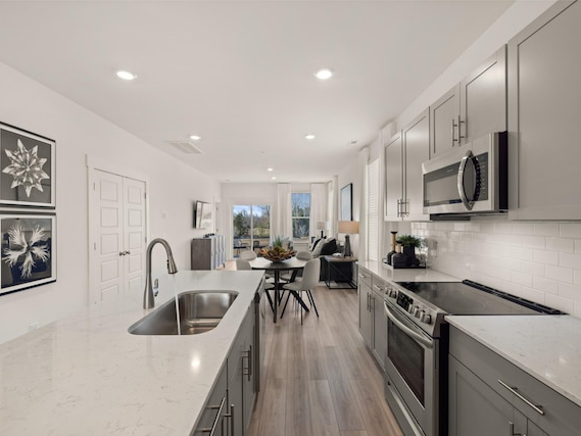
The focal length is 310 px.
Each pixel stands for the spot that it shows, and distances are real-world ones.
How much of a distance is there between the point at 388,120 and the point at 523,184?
2660 mm

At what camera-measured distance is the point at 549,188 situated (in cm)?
121

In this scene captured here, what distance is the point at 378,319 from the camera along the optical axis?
2.69 metres

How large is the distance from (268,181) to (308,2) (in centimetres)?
833

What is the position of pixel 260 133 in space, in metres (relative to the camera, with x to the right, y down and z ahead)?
(-0.42, -1.19, 4.37)

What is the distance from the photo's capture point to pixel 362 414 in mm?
2234

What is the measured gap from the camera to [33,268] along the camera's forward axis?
2.70 meters

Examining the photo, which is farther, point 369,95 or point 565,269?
point 369,95

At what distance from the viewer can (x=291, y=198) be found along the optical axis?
10.5m

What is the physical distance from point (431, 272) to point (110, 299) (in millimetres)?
2477

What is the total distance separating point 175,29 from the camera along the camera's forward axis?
6.50 feet

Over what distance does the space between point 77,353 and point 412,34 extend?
2.48 m

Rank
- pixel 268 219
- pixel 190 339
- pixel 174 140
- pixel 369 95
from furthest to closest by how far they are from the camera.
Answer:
pixel 268 219 → pixel 174 140 → pixel 369 95 → pixel 190 339

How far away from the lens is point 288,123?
3885mm

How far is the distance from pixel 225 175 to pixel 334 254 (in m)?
3.81

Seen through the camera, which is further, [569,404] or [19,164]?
[19,164]

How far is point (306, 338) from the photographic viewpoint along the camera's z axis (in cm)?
364

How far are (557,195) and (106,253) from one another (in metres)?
4.28

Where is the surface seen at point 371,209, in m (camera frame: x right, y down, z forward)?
(1.28, -0.13, 4.92)

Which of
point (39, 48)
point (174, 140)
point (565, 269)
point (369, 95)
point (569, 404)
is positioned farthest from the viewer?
point (174, 140)

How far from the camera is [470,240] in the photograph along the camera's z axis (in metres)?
2.28

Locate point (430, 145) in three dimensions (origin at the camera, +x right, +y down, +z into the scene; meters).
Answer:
(1.02, -0.53, 2.26)
